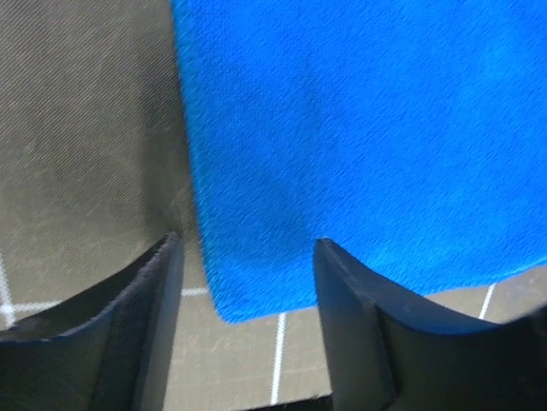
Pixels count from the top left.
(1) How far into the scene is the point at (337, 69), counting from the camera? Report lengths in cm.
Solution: around 14.1cm
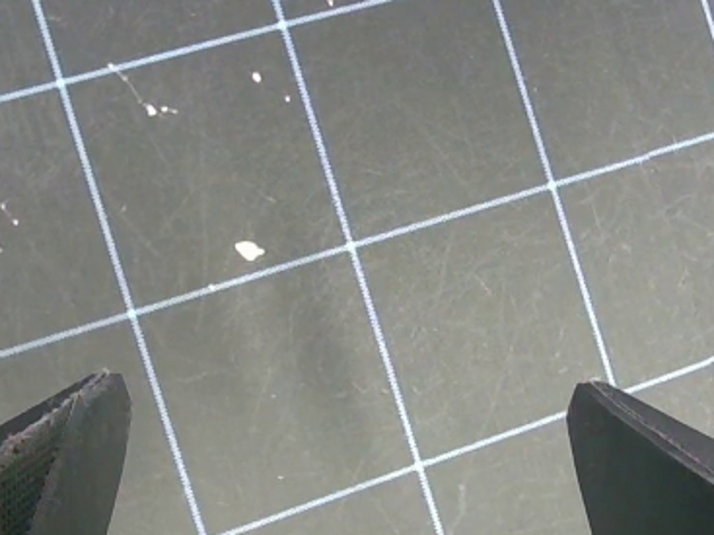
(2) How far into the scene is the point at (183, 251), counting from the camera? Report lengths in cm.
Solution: around 35.0cm
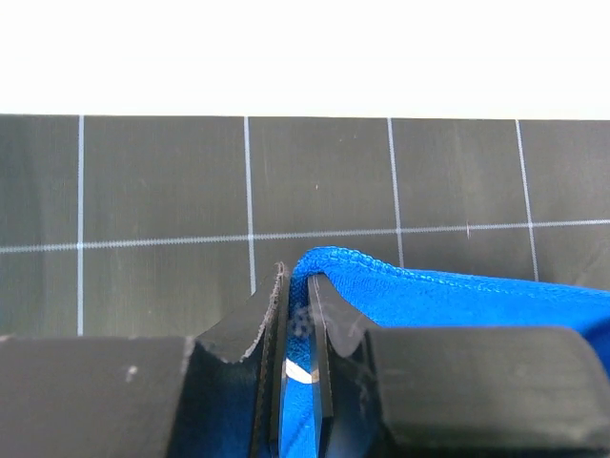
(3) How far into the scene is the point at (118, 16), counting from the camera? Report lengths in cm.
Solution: around 24.9cm
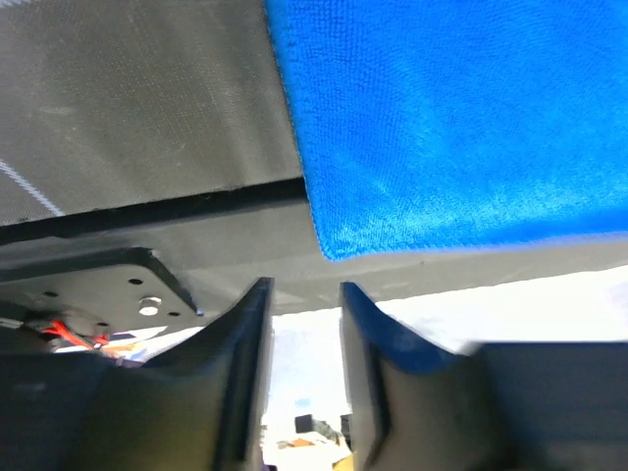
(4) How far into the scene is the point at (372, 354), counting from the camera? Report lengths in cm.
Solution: around 7.7cm
